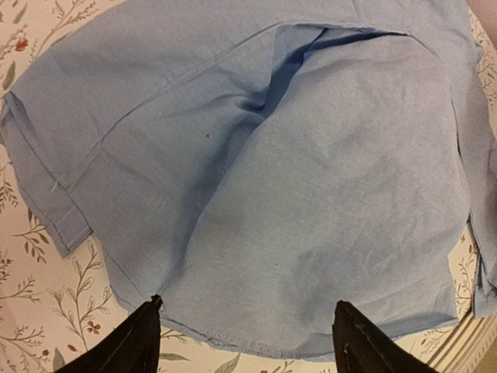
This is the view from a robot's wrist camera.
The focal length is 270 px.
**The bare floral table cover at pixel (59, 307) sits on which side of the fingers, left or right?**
Left.

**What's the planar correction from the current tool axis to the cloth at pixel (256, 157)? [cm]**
Go 1 centimetre to the right and 3 centimetres up.

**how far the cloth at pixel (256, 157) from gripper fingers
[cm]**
I estimate 10 centimetres.

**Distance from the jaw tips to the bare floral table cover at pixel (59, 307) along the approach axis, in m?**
0.04 metres more.

